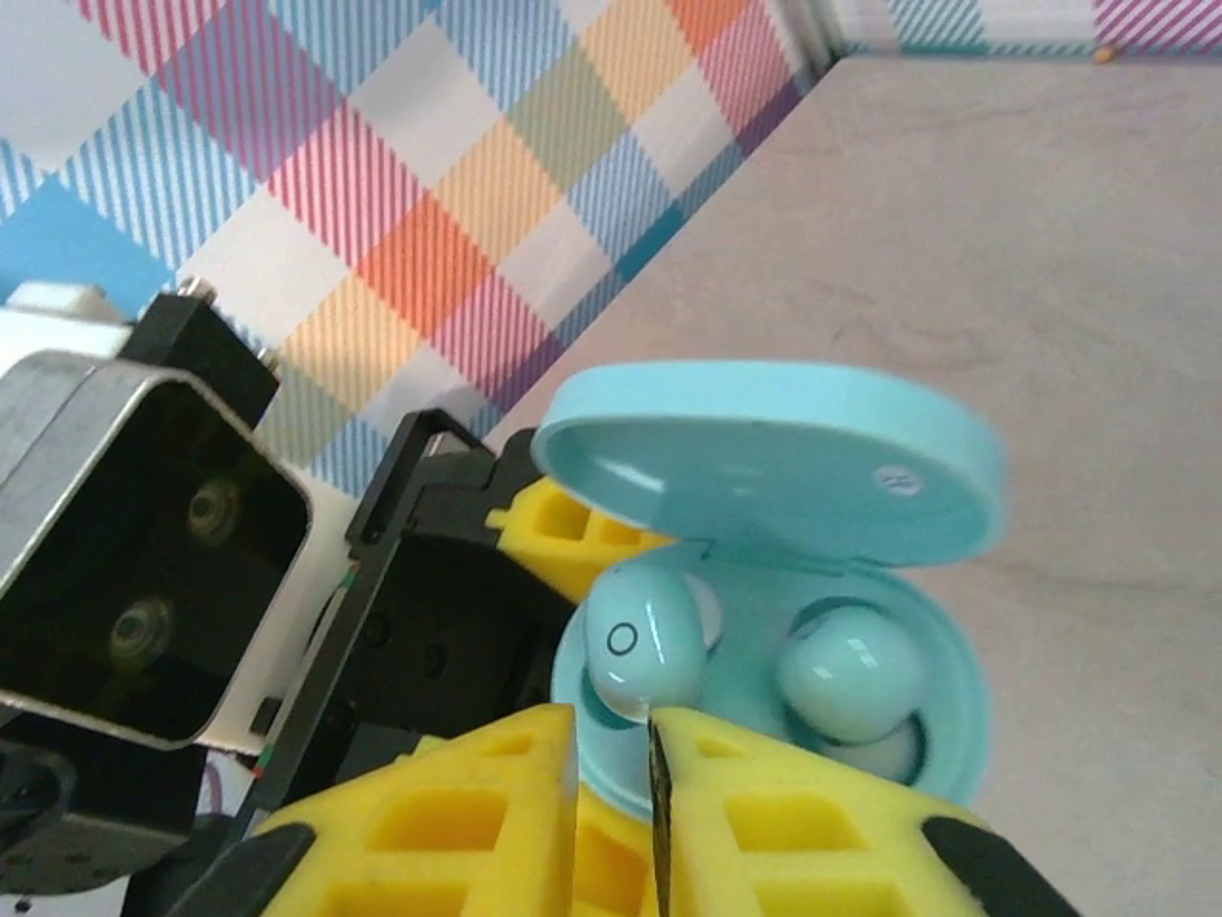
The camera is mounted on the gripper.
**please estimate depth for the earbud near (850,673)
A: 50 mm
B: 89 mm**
B

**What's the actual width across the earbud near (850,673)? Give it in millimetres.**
16 mm.

